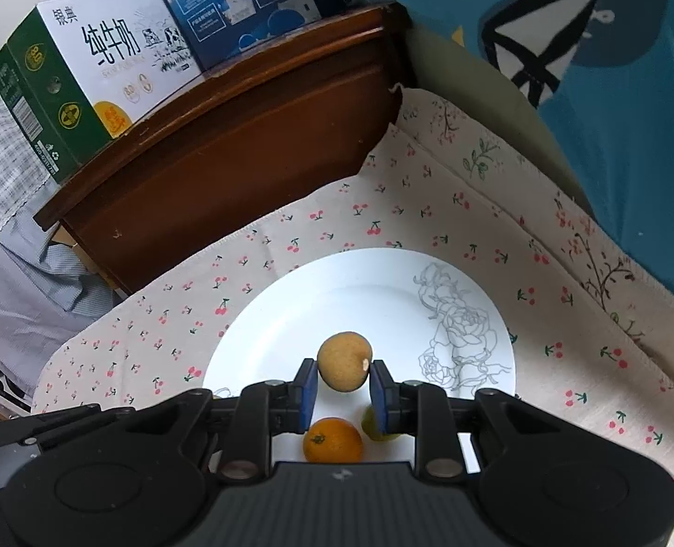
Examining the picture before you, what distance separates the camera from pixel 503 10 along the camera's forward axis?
120mm

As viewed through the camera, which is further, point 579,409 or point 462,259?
point 462,259

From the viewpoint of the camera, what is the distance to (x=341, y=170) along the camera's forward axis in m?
0.37

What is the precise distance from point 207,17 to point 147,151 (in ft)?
0.98

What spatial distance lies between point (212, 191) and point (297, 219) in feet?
0.35

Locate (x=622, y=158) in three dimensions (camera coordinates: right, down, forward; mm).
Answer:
(109, -45, 94)

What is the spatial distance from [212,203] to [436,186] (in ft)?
0.81

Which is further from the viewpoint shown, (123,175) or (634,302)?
(123,175)

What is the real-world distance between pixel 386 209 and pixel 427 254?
0.236ft

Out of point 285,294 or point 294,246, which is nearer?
point 285,294

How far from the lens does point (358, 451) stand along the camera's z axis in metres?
0.16

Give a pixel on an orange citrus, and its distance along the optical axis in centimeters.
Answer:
(332, 440), 15.9 centimeters

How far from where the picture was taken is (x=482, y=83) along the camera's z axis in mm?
184

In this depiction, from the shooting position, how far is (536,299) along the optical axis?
0.19 metres

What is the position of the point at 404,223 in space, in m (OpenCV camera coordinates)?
(0.058, -0.043, 0.292)

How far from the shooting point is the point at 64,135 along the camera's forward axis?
0.27 m

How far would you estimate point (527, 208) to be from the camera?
0.18 m

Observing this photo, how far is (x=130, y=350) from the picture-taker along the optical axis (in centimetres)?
31.4
